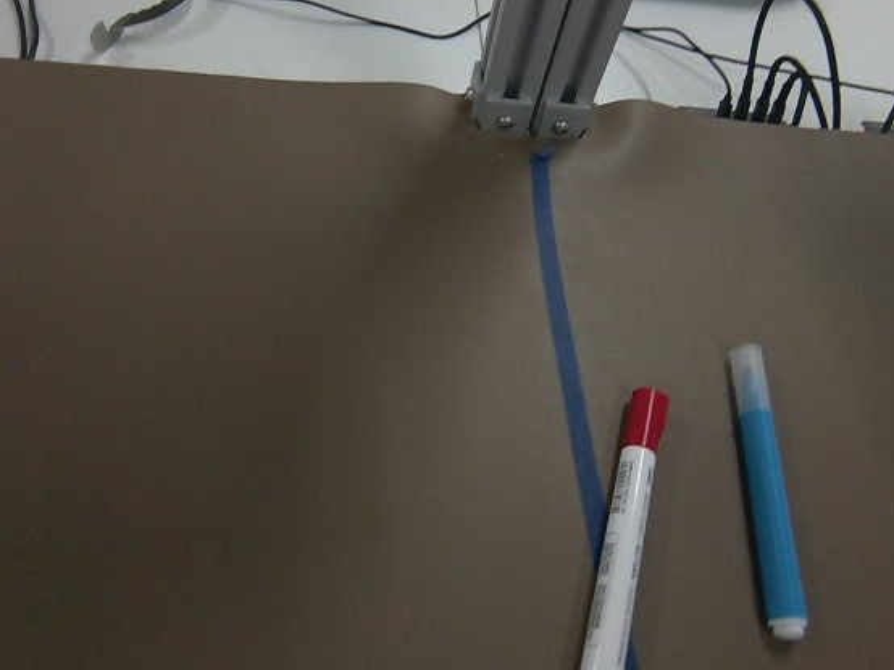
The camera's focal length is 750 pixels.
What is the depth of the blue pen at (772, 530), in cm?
33.1
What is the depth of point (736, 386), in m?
0.359
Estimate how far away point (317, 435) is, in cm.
30.9
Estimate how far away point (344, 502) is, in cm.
29.6
